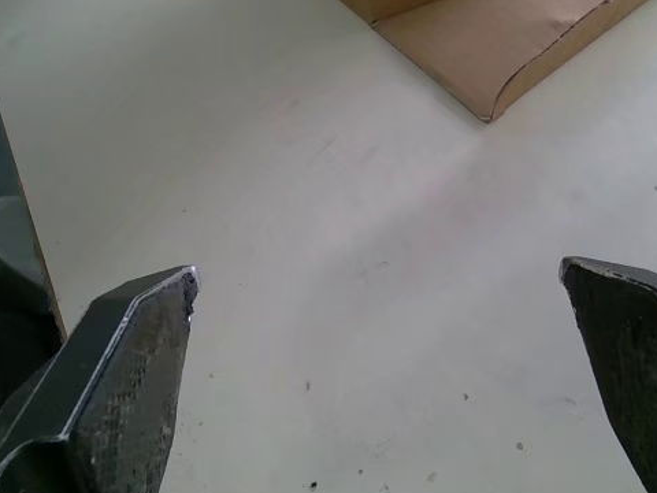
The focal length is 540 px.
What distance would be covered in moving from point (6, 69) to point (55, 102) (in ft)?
0.165

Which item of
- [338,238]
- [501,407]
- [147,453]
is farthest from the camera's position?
[338,238]

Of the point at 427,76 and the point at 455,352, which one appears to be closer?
the point at 455,352

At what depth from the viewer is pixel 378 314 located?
15.1 centimetres

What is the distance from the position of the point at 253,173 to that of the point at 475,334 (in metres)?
0.096

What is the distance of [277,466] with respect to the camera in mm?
142

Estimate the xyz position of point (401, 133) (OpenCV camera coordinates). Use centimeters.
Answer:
(2.5, -3.7, 17.8)

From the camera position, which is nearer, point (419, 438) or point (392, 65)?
point (419, 438)

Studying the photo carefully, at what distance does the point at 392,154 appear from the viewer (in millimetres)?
175

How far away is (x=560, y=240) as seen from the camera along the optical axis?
0.143m

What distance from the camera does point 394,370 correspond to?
14.2 centimetres

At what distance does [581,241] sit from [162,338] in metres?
0.111

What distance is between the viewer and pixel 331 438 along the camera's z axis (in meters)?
0.140

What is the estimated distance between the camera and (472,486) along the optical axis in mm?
122

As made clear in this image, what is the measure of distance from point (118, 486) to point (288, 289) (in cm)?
10.3

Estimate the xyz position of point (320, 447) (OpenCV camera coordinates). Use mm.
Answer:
(-2, 52, 140)

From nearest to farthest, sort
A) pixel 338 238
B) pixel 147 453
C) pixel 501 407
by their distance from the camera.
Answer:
pixel 147 453, pixel 501 407, pixel 338 238

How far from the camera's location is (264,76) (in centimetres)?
21.1

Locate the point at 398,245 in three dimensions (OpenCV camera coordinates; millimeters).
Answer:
(21, 0, 159)

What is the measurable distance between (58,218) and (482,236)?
16.5 centimetres

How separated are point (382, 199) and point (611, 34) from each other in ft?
0.301

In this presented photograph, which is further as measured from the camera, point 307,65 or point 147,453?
point 307,65

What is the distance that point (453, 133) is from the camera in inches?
6.72
